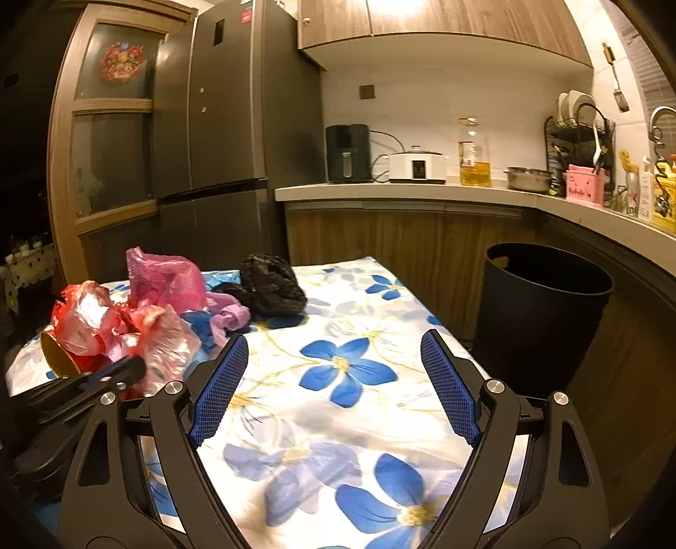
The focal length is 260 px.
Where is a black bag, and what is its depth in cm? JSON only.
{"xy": [270, 286], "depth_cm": 29.4}
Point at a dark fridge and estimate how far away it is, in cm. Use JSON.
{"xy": [227, 126], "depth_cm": 81.7}
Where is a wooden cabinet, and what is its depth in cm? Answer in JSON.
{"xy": [338, 229], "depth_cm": 96.9}
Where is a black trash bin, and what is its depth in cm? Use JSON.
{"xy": [541, 312], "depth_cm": 22.2}
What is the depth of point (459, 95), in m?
1.058
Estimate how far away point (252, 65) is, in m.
0.704
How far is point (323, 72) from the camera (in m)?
1.231
